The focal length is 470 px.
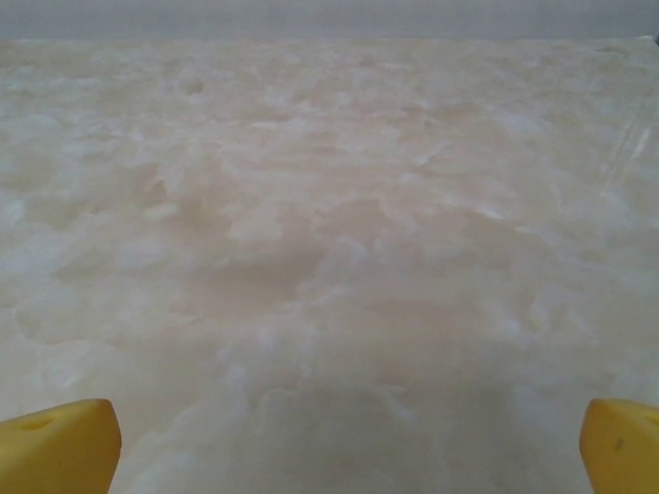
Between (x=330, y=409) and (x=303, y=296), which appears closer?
(x=330, y=409)

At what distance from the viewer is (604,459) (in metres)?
0.085

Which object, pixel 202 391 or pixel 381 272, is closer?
pixel 202 391

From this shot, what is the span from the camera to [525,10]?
16.09 inches

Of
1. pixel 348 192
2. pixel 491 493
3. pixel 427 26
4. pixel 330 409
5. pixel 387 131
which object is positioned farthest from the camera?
pixel 427 26

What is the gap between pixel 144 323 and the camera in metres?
0.209

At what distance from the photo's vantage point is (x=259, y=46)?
0.393 metres

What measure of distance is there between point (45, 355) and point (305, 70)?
263mm

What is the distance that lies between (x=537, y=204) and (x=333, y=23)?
270mm

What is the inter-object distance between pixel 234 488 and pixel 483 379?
0.331 ft

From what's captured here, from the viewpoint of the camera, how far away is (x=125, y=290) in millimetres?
221

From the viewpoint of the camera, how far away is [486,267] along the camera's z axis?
0.734 ft

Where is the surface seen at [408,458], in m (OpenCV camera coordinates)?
(0.028, 0.075, 0.166)

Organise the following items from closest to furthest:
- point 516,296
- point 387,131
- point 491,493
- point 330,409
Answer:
point 491,493, point 330,409, point 516,296, point 387,131

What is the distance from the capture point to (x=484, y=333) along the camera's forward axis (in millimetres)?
199

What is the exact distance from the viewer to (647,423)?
0.248ft

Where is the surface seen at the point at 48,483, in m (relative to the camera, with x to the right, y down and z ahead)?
(-0.044, 0.037, 0.075)

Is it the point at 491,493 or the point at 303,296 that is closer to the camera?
the point at 491,493

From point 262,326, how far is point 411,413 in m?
0.072

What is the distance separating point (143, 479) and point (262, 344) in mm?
64

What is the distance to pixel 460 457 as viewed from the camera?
16.5 cm

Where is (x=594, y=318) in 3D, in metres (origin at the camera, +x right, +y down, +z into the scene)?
(0.117, 0.032, 0.202)

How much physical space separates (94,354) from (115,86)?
0.754 feet
